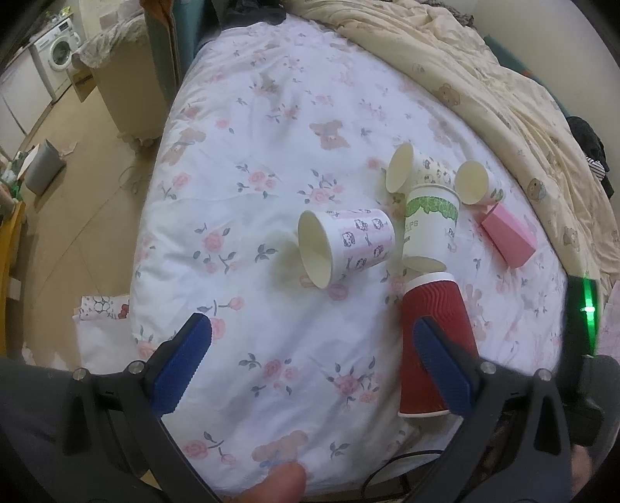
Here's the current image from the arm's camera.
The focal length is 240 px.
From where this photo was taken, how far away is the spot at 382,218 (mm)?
Around 205 mm.

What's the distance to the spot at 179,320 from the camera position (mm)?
Around 172 mm.

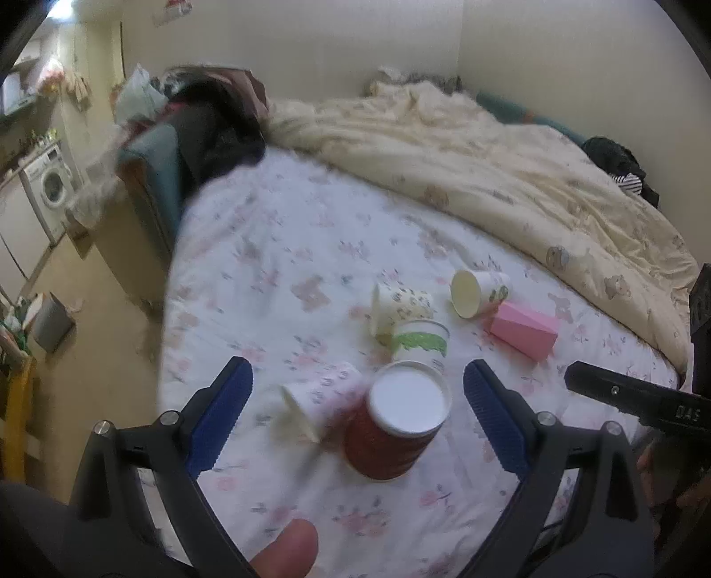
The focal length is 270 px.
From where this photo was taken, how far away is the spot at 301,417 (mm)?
Around 227 mm.

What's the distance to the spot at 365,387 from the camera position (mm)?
Around 253 mm.

